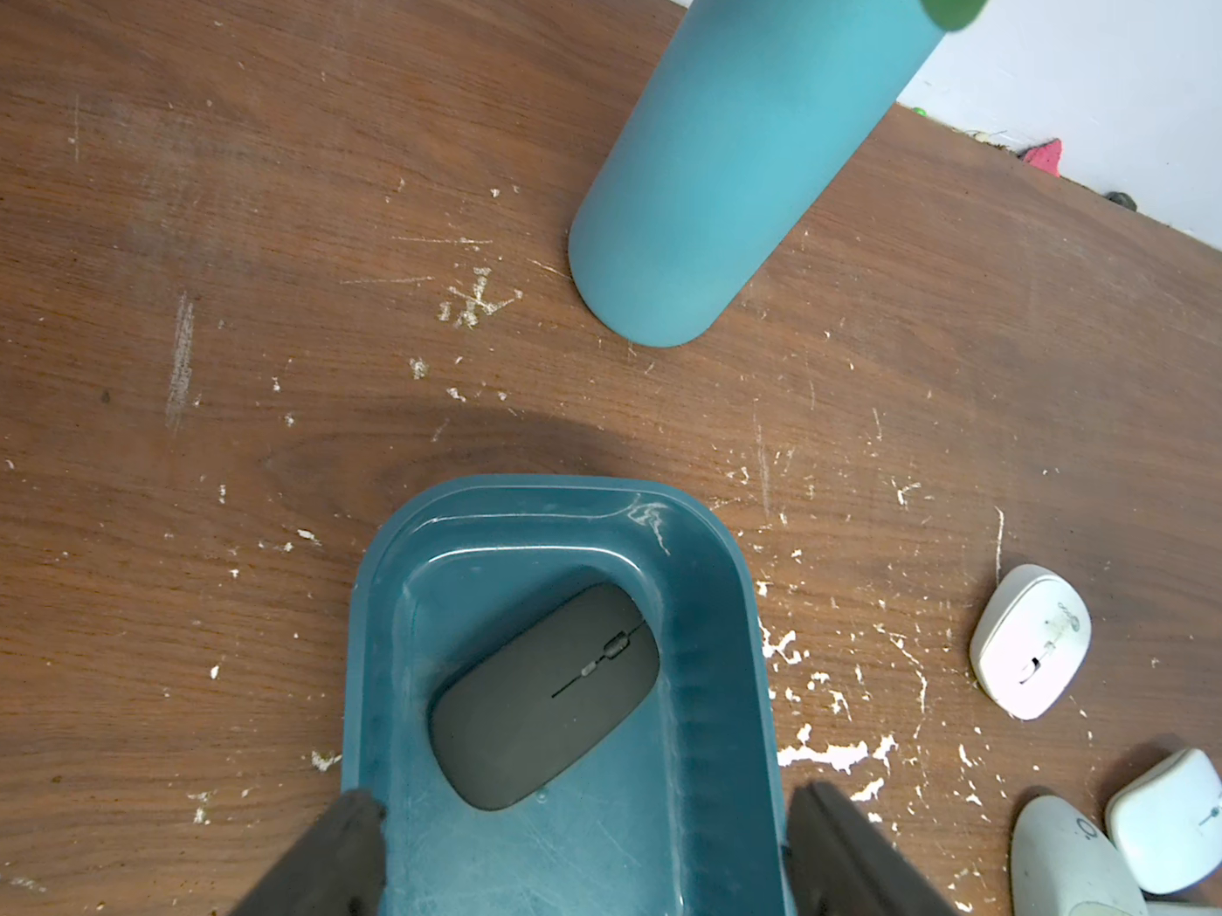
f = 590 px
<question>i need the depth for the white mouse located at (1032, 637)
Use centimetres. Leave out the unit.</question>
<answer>35.6</answer>
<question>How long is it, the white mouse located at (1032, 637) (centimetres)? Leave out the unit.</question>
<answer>8.6</answer>
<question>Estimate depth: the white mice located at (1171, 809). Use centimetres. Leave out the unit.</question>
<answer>36.5</answer>
